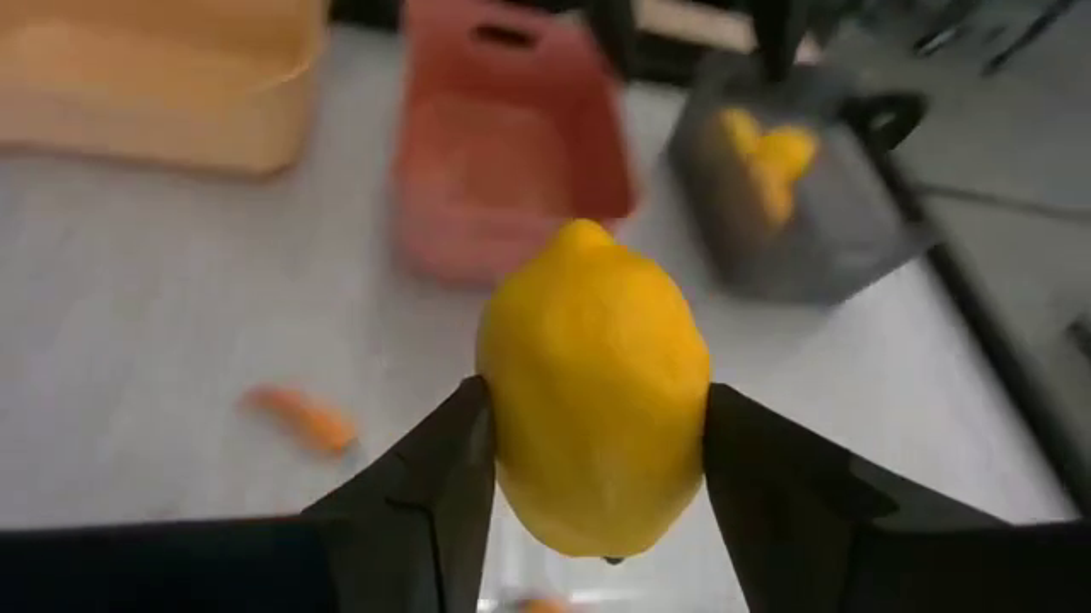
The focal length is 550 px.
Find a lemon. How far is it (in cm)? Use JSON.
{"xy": [594, 390], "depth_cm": 8.7}
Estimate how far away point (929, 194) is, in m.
2.360
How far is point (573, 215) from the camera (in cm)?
39.6
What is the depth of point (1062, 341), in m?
2.044
